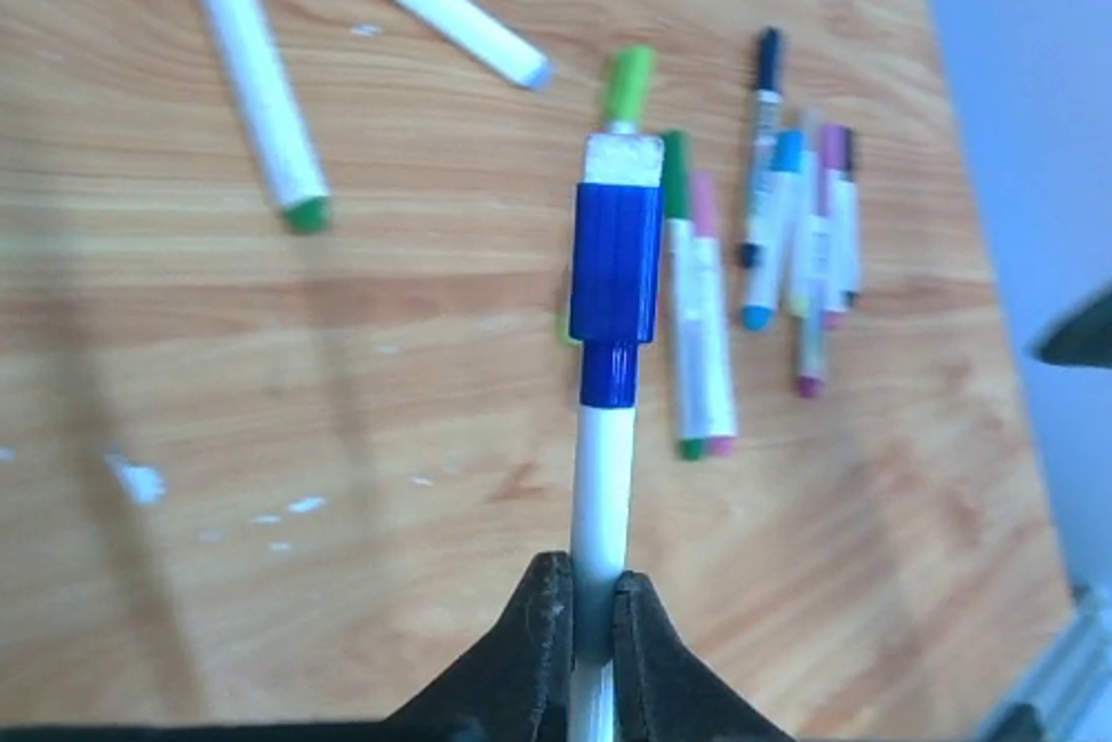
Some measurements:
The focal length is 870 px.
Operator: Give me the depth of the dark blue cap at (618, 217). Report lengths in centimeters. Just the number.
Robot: 12.5
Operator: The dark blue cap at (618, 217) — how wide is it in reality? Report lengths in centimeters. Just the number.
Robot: 1.2
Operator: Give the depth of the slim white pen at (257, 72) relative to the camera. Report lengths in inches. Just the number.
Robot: 9.1
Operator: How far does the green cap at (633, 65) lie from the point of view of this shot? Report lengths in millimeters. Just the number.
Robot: 352
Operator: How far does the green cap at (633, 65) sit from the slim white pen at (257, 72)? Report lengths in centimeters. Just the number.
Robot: 17.1
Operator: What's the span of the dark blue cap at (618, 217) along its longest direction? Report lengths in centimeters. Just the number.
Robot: 3.2
